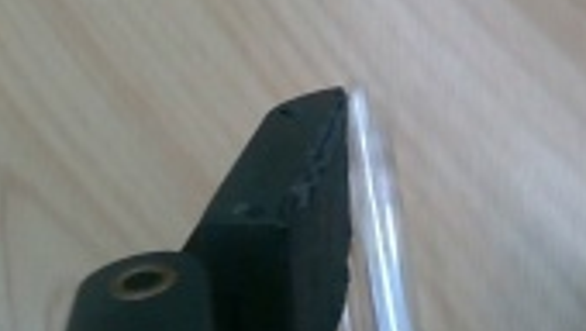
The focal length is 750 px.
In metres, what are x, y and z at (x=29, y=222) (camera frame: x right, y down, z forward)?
(-0.052, 0.011, 0.169)

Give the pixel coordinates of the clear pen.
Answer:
(391, 325)

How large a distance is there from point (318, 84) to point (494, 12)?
43mm

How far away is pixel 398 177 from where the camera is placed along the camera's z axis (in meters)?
0.15

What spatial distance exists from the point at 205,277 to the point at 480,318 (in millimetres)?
81

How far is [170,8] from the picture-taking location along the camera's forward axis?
18.3cm

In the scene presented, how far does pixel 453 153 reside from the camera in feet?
0.50

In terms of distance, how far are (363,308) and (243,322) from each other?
7.1 cm

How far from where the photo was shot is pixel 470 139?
0.15 metres

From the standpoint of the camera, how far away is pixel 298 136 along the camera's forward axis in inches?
3.51

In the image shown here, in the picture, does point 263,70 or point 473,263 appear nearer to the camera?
point 473,263

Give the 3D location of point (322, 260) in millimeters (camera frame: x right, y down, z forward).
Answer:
(4, 10, 84)

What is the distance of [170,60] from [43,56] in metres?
0.03

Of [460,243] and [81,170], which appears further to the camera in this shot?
[81,170]

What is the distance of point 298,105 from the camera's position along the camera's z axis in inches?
3.82

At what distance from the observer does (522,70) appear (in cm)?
15.5

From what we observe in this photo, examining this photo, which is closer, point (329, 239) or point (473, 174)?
point (329, 239)

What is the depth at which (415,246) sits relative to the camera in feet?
0.48
